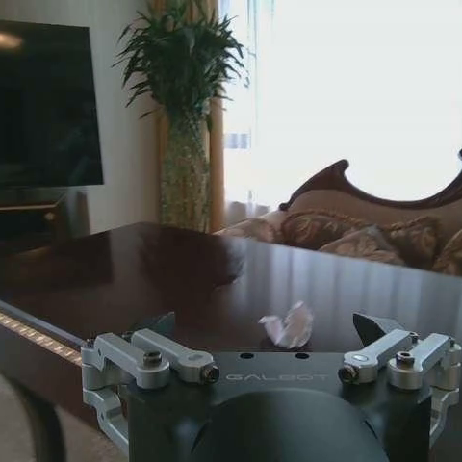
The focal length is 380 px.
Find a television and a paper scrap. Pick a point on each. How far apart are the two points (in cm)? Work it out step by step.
Television: pixel (20, 95), depth ≈ 213.8 cm
Paper scrap: pixel (290, 324), depth ≈ 42.8 cm
Gap across the image ≈ 161.6 cm
Depth gap = 213.8 − 42.8 = 171.0 cm
Distance = √(gap across the image² + depth gap²) = √(161.6² + 171.0²) = 235.3 cm
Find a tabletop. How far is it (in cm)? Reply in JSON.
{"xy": [136, 279], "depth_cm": 62.1}
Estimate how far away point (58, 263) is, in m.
0.689
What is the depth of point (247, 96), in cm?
272.4
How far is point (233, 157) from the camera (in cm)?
290.1
